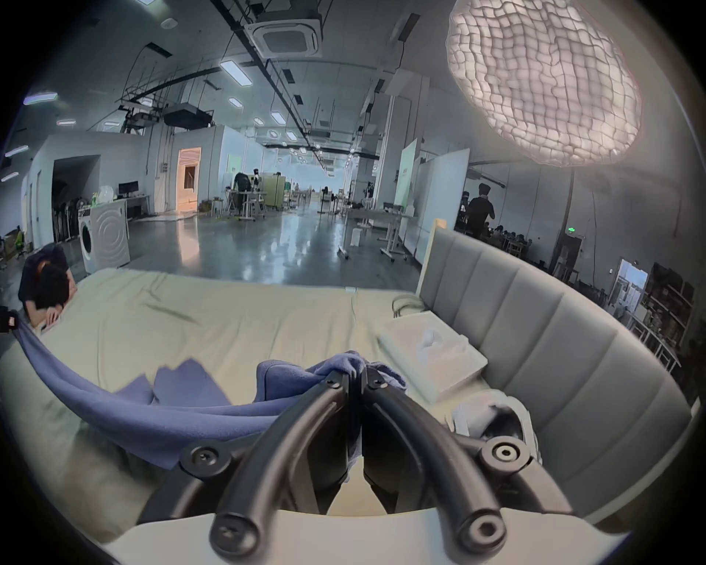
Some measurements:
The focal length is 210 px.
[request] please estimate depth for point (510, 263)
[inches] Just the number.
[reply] 18.6
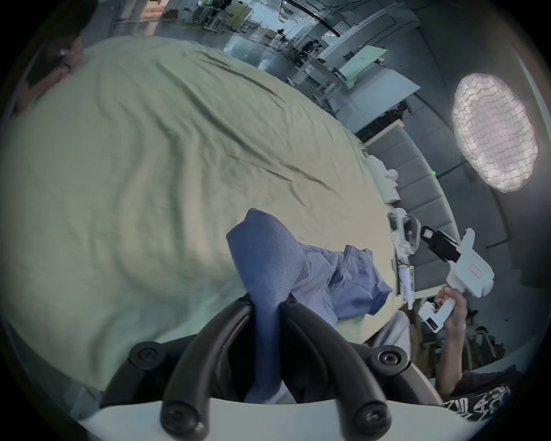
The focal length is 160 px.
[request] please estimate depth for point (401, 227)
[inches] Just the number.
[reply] 26.0
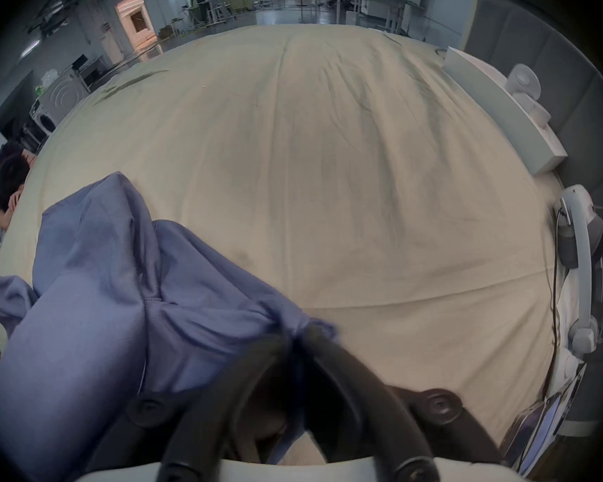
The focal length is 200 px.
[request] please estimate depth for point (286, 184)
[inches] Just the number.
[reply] 5.3
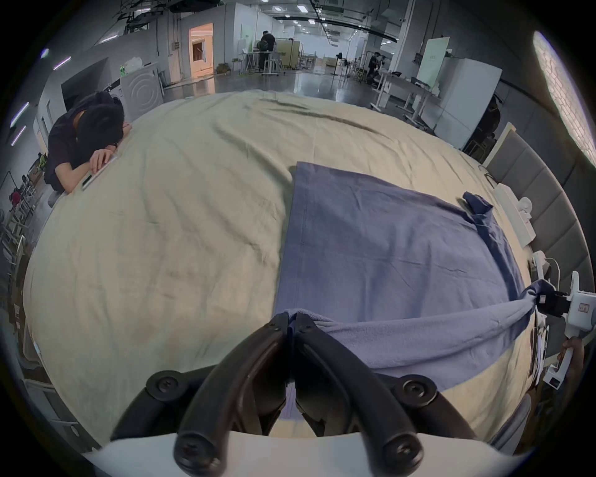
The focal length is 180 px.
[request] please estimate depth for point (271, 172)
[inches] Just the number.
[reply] 10.3
